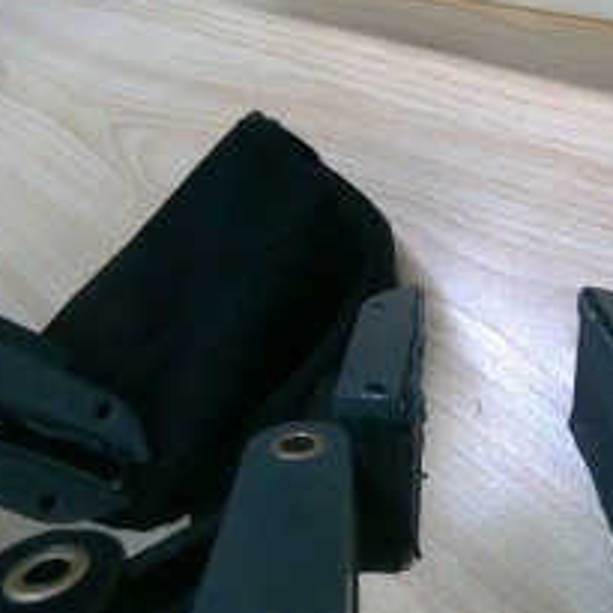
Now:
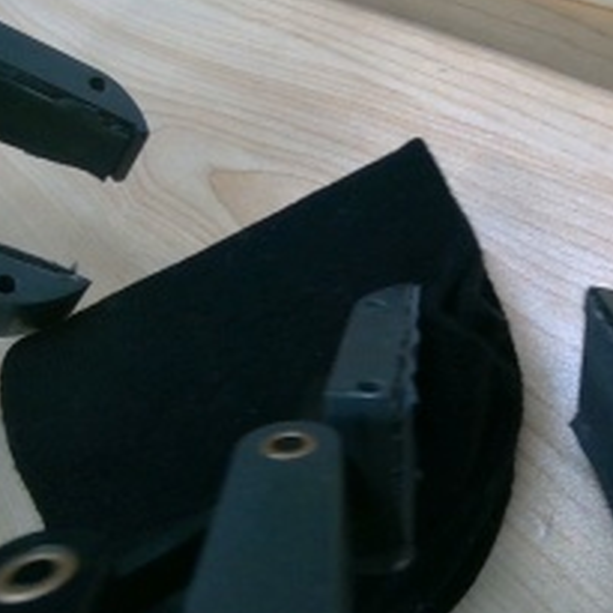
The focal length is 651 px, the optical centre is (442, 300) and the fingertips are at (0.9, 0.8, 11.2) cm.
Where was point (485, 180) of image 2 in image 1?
[427, 153]
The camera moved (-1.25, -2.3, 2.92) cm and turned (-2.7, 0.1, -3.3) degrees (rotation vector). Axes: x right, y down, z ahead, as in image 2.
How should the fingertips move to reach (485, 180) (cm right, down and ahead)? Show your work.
Same point in image 1: (427, 153)
Lens distortion: small
With the camera's turn undone = (427, 153) rotated by (2.7, -0.1, 3.3) degrees = (435, 120)
Disparity in y = 120 − 180 = -60 px
Pixels from centre = 120 − 300 = -180 px
Depth = (focal length × move down − pixels from centre × move ahead) / disparity = (651 × (-2.3) − (-180) × 2.92) / (-60) = (-1497.3 − (-525.6)) / (-60) = -971.7 / (-60) = 16.2 cm
Right of the camera = (x − centre x) × depth / focal length = (485 − 442) × 16.2 / 651 = 1.1 cm
Down from the camera = (y − centre y) × depth / focal length = (180 − 300) × 16.2 / 651 = -3.0 cm
From the fingertips = (right, down, depth) − fingertips = (1.1, -3.0, 16.2) − (0.9, 0.8, 11.2) = (0.2, -3.8, 5.0) cm
Between the fingers? no
